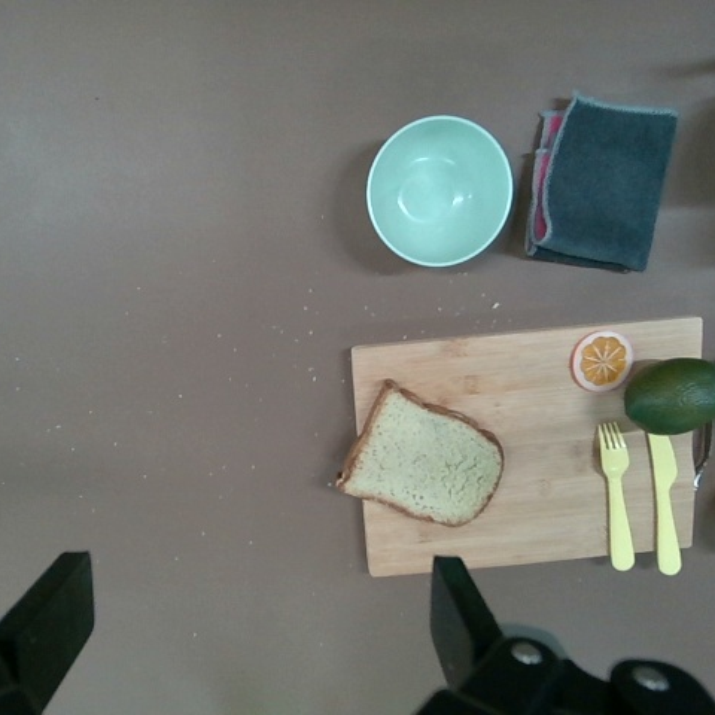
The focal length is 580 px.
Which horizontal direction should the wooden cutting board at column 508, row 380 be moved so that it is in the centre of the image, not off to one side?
left
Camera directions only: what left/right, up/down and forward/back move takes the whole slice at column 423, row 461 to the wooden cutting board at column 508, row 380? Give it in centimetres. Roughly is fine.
right by 8; up by 8; forward by 0
